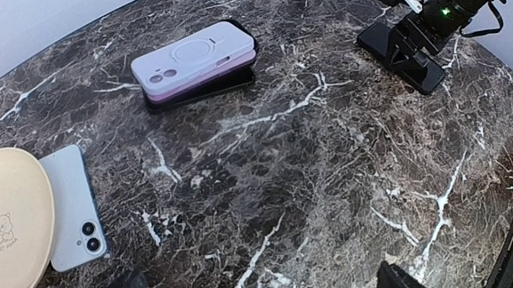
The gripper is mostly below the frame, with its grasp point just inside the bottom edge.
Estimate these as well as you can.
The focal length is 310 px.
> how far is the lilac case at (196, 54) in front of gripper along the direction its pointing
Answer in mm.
304 mm.
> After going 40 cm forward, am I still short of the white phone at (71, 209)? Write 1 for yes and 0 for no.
0
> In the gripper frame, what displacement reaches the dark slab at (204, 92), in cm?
6.7 cm to the left, 2.8 cm down and 30.0 cm forward.
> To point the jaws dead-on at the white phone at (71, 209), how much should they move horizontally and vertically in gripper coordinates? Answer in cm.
20.2 cm to the left and 11.0 cm down.
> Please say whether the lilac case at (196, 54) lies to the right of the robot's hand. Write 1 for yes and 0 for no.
0
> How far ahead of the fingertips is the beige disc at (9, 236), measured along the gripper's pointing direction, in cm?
11.6 cm.
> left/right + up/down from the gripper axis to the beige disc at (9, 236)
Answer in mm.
283 mm to the left and 130 mm down.
